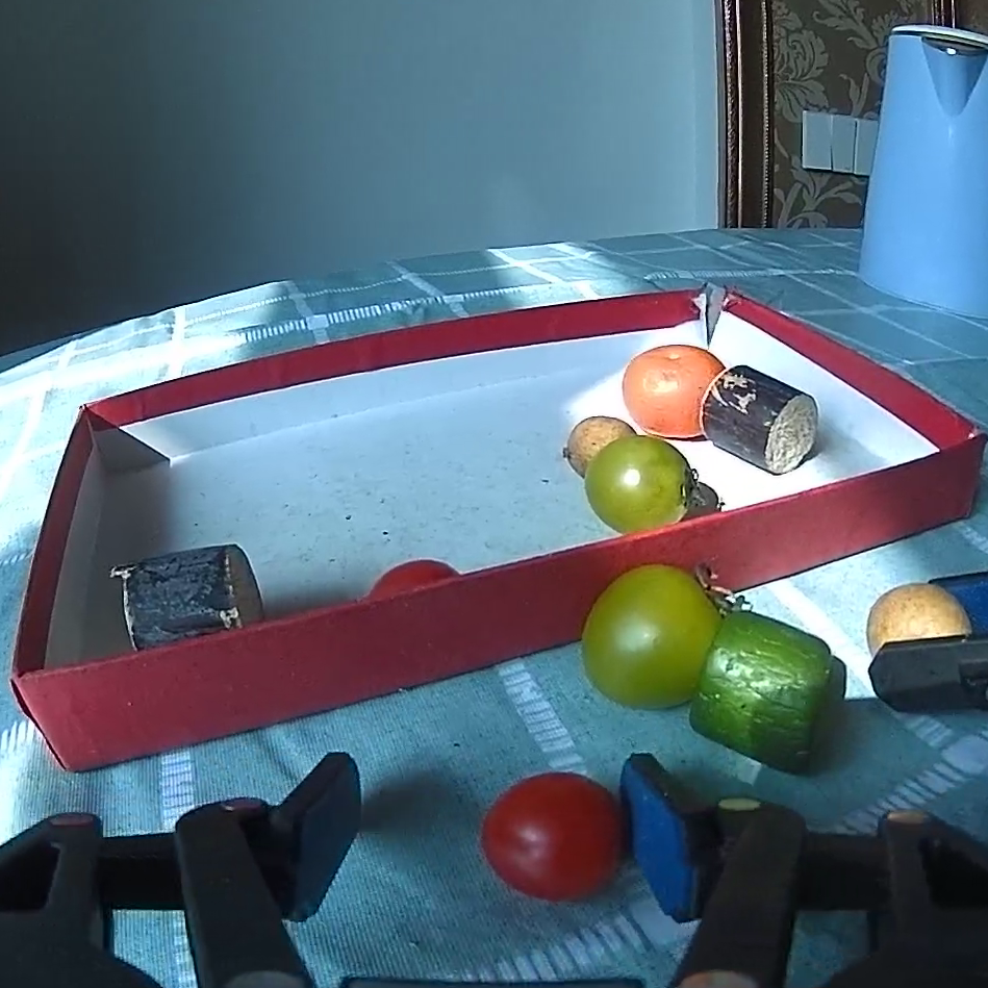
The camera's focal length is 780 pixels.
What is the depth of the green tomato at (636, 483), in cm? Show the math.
True size ≈ 3.4 cm
Edges: (587, 497), (691, 468)
Size in the image = √((691 - 587)² + (497 - 468)²) = 108 px
Distance = focal length × true size / size in the image = 780 × 3.4 / 108 = 24.6 cm
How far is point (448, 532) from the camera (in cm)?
25.5
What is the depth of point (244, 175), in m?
0.983
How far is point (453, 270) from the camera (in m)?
0.577
